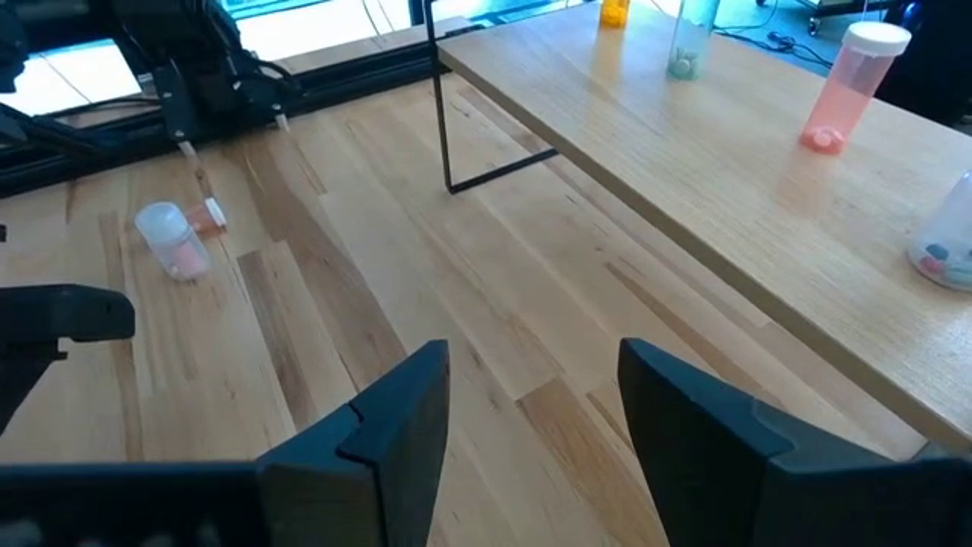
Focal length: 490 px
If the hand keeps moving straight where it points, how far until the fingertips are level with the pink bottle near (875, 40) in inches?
Still 6.3 inches.
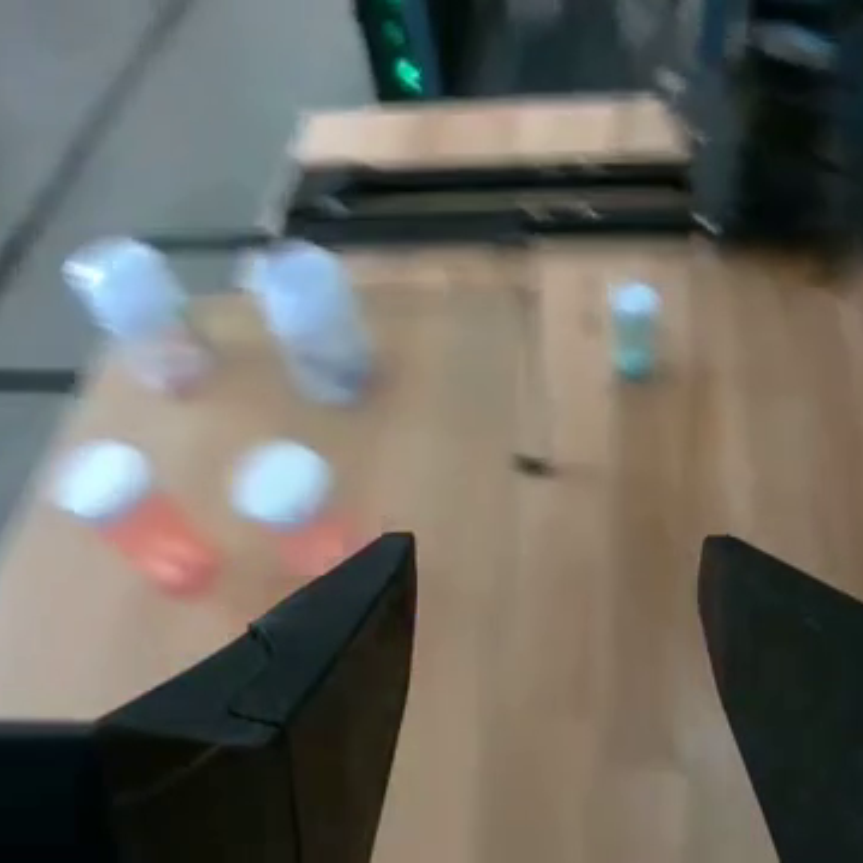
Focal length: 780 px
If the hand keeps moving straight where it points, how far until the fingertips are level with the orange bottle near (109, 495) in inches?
Still 4.7 inches.
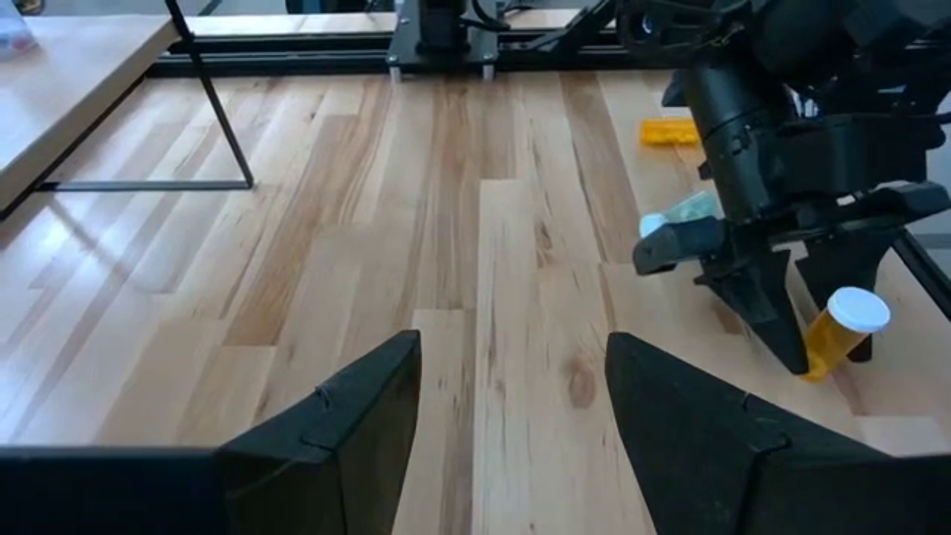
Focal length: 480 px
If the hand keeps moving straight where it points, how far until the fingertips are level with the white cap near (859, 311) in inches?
Still 5.3 inches.
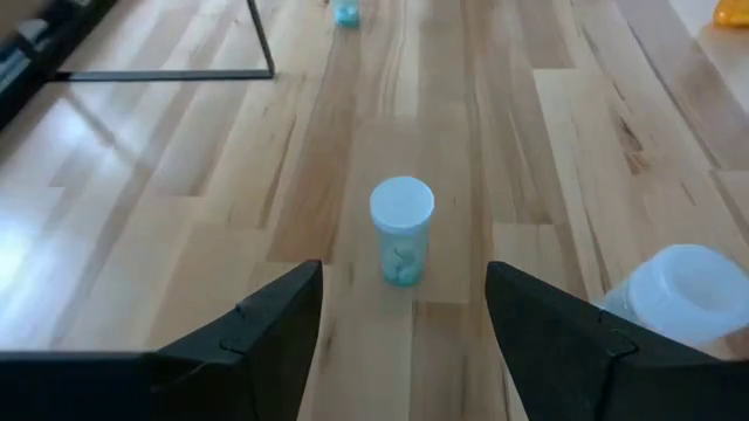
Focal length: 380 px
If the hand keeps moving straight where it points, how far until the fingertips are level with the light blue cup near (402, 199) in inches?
Still 2.1 inches.
